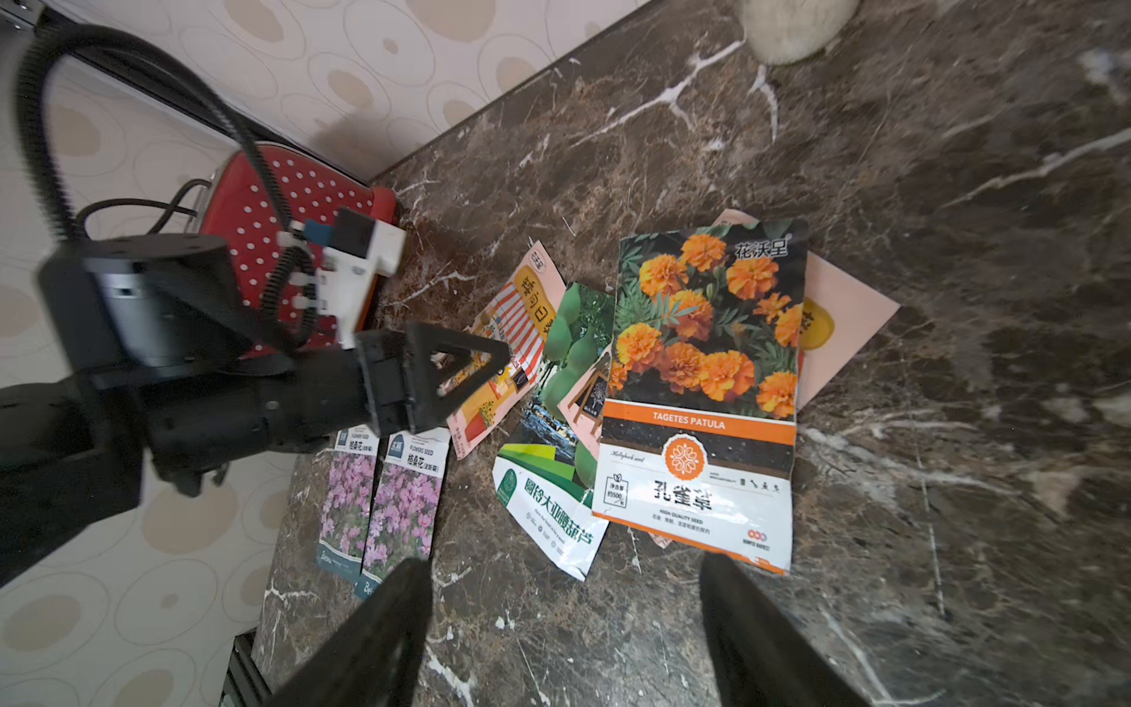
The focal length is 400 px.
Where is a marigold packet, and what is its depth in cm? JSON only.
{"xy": [701, 428], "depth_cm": 22.6}
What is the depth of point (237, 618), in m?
0.623
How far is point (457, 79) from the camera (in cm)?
50.4
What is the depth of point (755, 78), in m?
0.266
